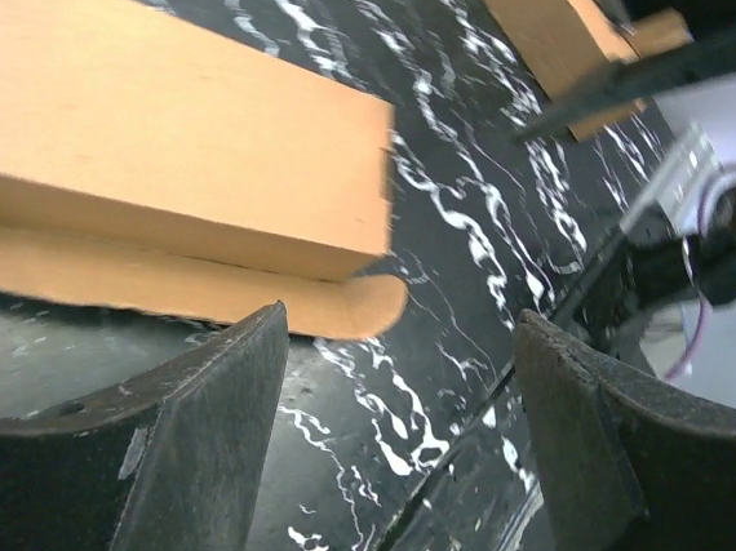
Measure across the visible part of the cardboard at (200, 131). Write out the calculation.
True size ≈ 12.9 cm
Edge pixels: (177, 313), (214, 33)
Size in pixels = √((214 − 177)² + (313 − 33)²) = 282 px
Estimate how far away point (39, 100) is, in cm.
18.5
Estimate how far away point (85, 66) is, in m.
0.20
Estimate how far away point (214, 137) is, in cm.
22.1
